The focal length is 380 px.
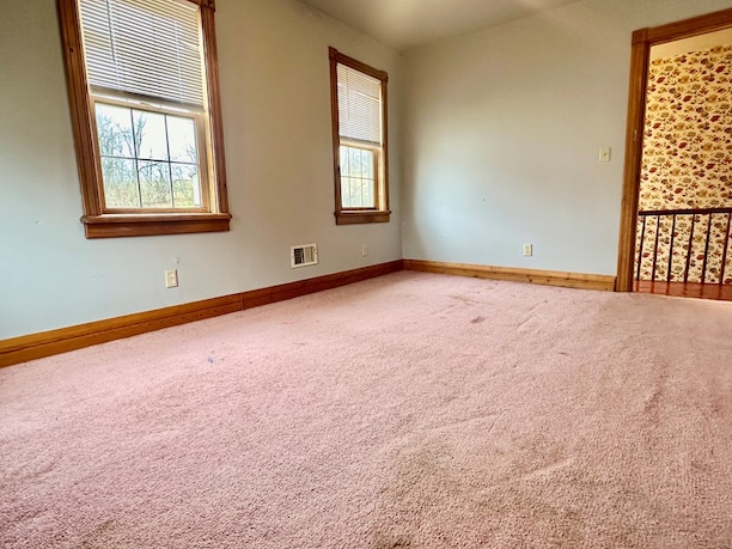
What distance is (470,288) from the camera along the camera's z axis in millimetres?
3462

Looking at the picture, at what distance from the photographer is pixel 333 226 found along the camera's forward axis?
140 inches

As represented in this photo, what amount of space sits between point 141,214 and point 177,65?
988mm

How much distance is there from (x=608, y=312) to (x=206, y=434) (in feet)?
8.63

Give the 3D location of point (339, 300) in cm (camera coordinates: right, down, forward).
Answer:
(-22, 21, 309)

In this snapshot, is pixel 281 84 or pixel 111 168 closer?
pixel 111 168

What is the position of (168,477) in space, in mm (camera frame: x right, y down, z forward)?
(-558, 572, 1061)

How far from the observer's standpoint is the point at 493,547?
2.71 feet

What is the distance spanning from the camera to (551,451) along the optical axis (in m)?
1.15

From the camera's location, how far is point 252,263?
290 cm

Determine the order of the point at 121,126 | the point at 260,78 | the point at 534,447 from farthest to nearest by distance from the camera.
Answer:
the point at 260,78 > the point at 121,126 > the point at 534,447

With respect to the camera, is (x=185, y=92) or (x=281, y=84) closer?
(x=185, y=92)

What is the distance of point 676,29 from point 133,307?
4.29 metres

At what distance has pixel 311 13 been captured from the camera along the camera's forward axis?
314 centimetres

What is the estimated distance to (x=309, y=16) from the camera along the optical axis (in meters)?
3.12

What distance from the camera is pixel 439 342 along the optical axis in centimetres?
210

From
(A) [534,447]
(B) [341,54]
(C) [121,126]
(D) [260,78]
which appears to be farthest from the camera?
(B) [341,54]

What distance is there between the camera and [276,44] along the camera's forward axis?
2905mm

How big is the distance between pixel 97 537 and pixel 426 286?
301 centimetres

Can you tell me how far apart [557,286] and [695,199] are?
8.40ft

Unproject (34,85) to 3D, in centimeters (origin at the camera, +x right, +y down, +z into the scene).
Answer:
(-165, -94, 184)

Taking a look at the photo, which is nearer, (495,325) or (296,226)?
(495,325)

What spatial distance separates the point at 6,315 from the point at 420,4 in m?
3.56
